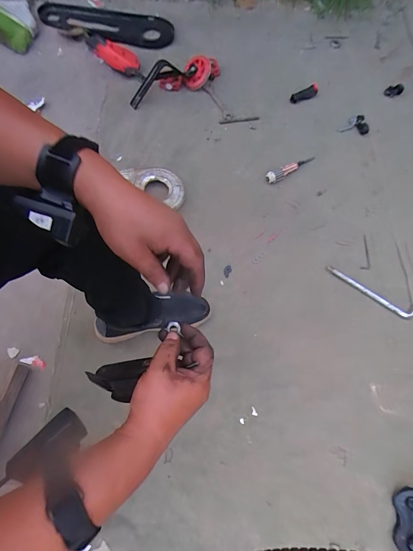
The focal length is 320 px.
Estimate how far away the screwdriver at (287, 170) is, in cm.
98.4
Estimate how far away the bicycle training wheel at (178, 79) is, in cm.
115.2
